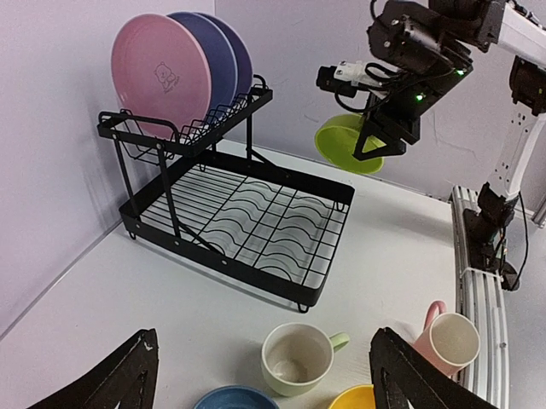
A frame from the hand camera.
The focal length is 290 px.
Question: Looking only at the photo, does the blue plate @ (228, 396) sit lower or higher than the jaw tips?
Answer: lower

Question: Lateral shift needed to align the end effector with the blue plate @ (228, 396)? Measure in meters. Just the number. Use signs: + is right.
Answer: -0.047

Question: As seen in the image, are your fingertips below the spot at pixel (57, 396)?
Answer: no

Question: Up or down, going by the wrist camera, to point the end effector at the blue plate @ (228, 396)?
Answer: down

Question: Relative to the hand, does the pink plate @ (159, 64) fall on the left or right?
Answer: left

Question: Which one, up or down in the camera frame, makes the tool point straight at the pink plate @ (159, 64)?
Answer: up

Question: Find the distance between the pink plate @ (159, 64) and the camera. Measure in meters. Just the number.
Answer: 0.376

